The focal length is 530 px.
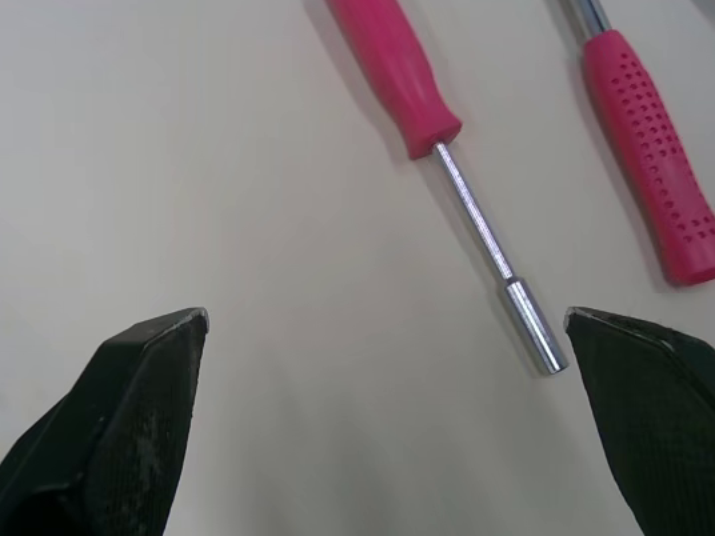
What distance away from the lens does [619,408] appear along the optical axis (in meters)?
0.084

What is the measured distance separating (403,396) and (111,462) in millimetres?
122

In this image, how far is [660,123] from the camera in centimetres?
19.9

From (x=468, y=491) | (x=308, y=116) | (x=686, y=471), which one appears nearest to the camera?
(x=686, y=471)

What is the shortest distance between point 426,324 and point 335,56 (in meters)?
0.106

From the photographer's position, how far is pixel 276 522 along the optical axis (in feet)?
0.498

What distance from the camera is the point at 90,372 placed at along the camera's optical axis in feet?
0.221

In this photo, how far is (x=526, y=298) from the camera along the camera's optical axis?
0.181 m

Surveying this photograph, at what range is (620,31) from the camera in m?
0.224

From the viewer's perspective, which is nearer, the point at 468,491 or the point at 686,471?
the point at 686,471

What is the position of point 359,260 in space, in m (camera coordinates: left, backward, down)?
(-0.001, -0.180, -0.002)

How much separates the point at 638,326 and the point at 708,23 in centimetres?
21.7

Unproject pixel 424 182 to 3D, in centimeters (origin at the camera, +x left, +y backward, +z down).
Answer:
(-2.4, -19.2, -3.1)

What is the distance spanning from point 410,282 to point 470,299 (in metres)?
0.022

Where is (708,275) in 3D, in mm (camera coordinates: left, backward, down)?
(-126, -191, 3)

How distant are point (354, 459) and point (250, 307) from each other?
0.190 ft

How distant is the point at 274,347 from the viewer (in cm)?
16.6

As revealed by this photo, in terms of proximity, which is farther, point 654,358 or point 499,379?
point 499,379

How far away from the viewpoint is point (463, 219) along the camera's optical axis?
0.626ft

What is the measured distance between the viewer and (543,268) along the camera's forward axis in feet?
0.635

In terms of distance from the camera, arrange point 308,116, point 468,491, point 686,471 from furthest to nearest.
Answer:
point 308,116 → point 468,491 → point 686,471

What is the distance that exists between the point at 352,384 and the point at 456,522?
5.4cm
